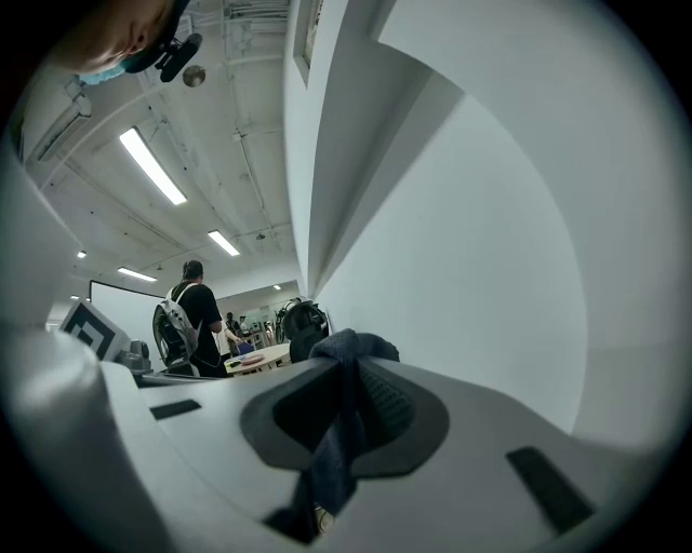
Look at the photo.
- Estimate depth: the cloth at pixel (348, 389).
(1) 16.2 centimeters
(2) 10.0 centimeters
- (2) 10.0 centimeters
- Q: distance between the cloth at pixel (348, 389) and point (446, 286)?
(1) 30.7 centimeters
(2) 60.4 centimeters
(3) 84.6 centimeters
(4) 43.0 centimeters
- (1) 30.7 centimeters
- So which is further, point (345, 294) or point (498, 268)?
(1) point (345, 294)
(2) point (498, 268)
- (1) point (345, 294)
- Camera distance of point (288, 220)?
(1) 662.9 centimeters
(2) 80.1 centimeters
(3) 327.7 centimeters
(4) 162.0 centimeters
- (3) 327.7 centimeters
- Work out how far point (231, 208) is from the camera's viewpoint.
(1) 247.8 centimeters
(2) 141.6 centimeters
- (1) 247.8 centimeters
